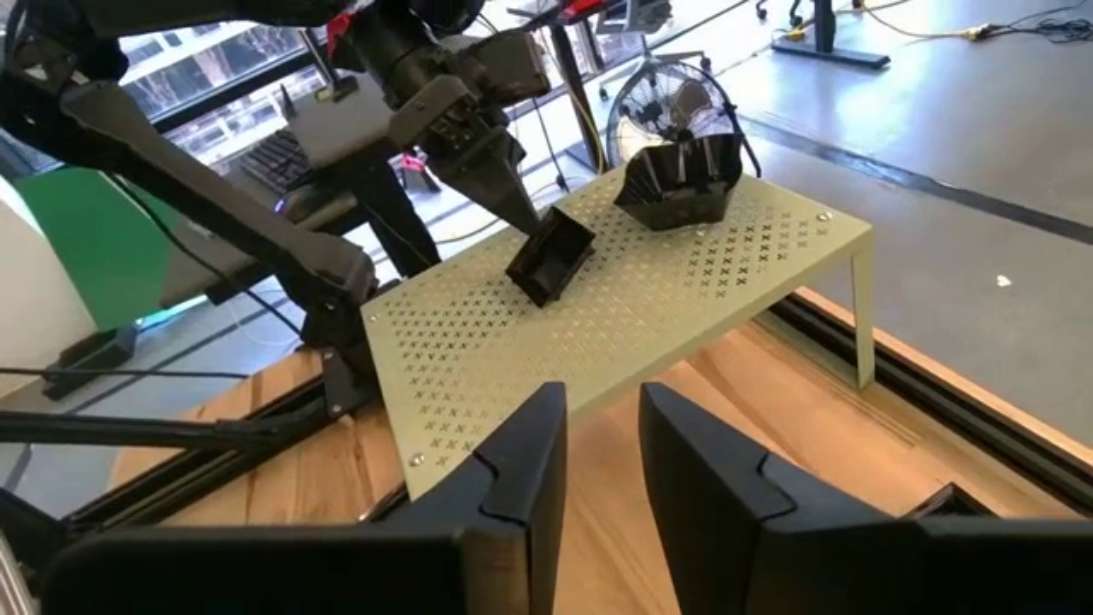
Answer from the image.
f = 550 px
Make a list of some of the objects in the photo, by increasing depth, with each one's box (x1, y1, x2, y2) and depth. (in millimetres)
- black plastic part: [905, 483, 996, 519]; 338 mm
- beige perforated metal rack: [364, 171, 874, 497]; 386 mm
- black plastic part: [615, 133, 745, 231]; 420 mm
- black plastic part: [0, 412, 285, 451]; 486 mm
- black keyboard: [241, 130, 314, 195]; 1091 mm
- black fan: [606, 62, 743, 167]; 2045 mm
- black plastic part: [548, 24, 601, 162]; 2517 mm
- green panel: [15, 167, 178, 330]; 2892 mm
- black plastic part: [43, 325, 138, 401]; 2966 mm
- black plastic part: [772, 0, 890, 70]; 3012 mm

